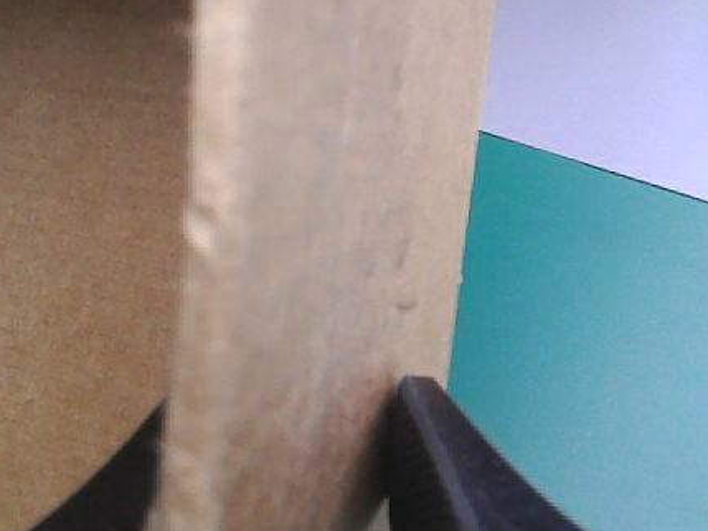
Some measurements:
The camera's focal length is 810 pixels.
> Estimate depth: the spot at pixel (467, 518). [m]
0.084 m.
> How far away does the spot at pixel (598, 370) sit from the point where this was shot in m?
0.514 m.
> From this vantage point, how far off is the spot at pixel (63, 124) in m?
0.197 m.
> What is the depth value of the spot at pixel (421, 444) in m?
0.100 m.
> From where this photo was taken, how far away is the spot at pixel (636, 122) in m?
1.521 m.
